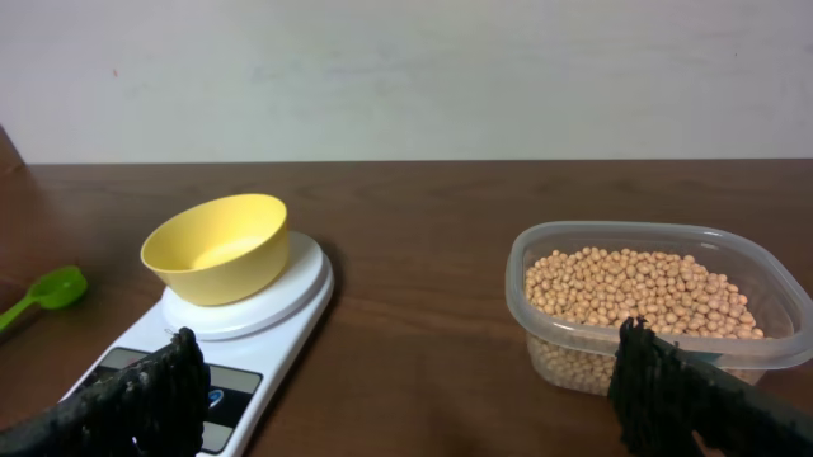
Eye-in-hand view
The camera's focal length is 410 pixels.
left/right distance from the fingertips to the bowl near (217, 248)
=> left by 17 cm
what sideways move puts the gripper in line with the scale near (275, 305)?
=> left by 10 cm
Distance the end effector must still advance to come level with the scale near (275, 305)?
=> 19 cm
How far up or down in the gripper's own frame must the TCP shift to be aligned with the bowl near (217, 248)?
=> down by 11 cm
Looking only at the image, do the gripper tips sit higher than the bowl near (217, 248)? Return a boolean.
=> false
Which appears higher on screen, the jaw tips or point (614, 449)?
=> the jaw tips
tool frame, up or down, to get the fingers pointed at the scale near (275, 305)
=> down
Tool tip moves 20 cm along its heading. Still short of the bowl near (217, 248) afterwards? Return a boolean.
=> true
